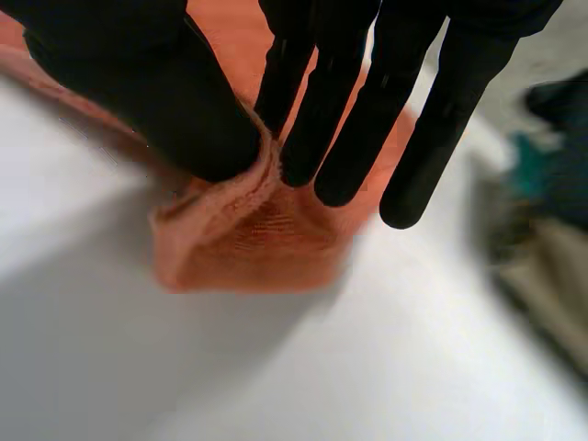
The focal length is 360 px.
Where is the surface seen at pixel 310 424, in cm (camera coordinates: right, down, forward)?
(0.7, 7.0, 12.2)

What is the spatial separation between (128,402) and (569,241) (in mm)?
243

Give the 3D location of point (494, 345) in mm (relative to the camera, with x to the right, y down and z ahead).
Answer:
(116, 73, 205)

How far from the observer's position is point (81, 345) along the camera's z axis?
0.334 feet

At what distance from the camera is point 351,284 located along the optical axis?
17.3 cm

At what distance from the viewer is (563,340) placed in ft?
0.78

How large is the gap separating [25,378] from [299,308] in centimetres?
9.1

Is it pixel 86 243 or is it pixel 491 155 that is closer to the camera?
pixel 86 243

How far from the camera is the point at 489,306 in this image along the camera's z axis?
226mm

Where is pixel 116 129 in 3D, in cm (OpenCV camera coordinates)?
(-7.3, -3.7, 15.1)

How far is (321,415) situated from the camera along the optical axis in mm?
126

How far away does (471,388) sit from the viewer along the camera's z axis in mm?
174

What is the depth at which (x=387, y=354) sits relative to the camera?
15.9 cm

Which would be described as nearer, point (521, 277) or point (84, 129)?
point (84, 129)

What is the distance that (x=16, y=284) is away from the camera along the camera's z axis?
103 mm

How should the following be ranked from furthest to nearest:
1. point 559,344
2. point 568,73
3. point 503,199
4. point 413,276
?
point 568,73 → point 503,199 → point 559,344 → point 413,276

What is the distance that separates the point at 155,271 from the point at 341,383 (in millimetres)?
81

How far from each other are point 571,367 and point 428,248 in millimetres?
124

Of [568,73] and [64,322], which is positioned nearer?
[64,322]

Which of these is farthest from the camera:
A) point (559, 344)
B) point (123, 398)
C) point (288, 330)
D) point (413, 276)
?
point (559, 344)

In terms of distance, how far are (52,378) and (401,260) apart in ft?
0.56

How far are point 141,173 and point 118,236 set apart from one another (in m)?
0.03

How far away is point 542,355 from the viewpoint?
0.23m
